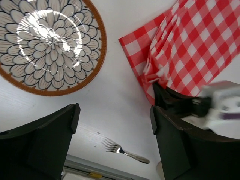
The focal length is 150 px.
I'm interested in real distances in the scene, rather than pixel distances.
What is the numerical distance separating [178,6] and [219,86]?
29.7 centimetres

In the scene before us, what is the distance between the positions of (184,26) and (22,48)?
1.275 feet

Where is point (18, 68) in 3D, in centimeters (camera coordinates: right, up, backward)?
(-18.6, 4.1, -26.8)

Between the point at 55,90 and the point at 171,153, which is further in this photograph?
the point at 55,90

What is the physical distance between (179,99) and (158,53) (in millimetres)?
160

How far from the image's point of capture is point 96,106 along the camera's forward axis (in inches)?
14.53

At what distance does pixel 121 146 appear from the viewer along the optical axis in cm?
43.6

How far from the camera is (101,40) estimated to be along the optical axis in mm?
299

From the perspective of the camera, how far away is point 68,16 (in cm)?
28.3

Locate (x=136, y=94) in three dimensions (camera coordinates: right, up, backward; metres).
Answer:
(0.045, -0.008, -0.405)

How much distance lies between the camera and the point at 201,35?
1.399 feet

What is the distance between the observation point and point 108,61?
0.349 metres

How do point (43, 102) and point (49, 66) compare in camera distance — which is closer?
point (49, 66)

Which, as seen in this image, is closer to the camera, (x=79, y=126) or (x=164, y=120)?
(x=164, y=120)

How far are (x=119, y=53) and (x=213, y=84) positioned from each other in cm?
22.7

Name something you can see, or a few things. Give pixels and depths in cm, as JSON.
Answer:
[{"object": "plate", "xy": [48, 45], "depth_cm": 28.5}]

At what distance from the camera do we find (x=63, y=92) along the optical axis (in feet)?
0.965

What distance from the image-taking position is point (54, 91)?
0.290m
